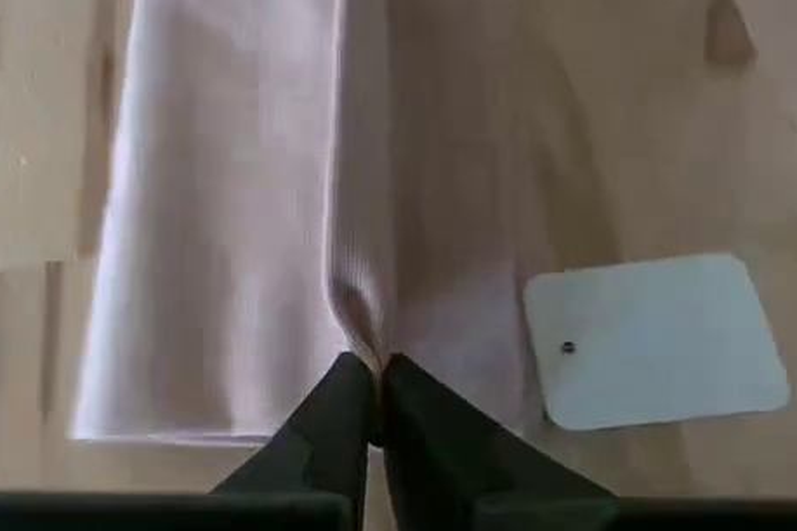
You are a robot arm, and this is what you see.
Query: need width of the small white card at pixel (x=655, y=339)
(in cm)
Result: 5.3
